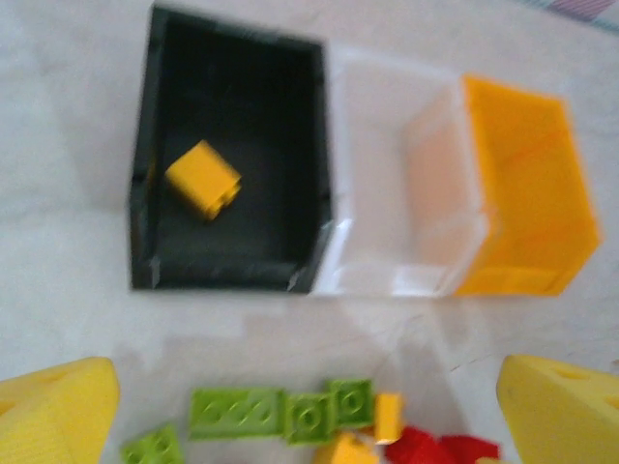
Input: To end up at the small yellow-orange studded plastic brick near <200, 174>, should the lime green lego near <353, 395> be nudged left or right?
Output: left
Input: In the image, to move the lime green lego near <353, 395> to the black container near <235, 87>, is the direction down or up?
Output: up
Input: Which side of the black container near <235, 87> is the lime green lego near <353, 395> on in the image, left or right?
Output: right
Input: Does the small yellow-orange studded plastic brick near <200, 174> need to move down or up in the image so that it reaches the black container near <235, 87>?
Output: up
